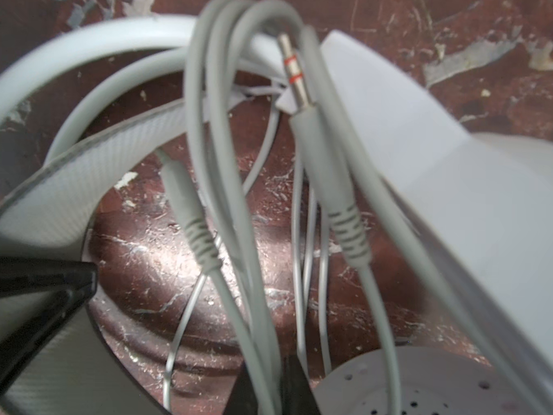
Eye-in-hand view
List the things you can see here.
Pale grey cables with audio plugs, curved white and grey pieces, a round pale piece with small holes, some black parts, and a scuffed reddish-brown surface.
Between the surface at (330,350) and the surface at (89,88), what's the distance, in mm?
164
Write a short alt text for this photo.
A bundle of pale grey audio cables with plugs, in front of a worn reddish-brown surface.
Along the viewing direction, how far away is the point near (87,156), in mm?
95
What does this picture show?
It shows a close view of looped pale grey cables with jack plugs, surrounded by white and grey plastic-looking pieces over a shiny, scratched brown surface.
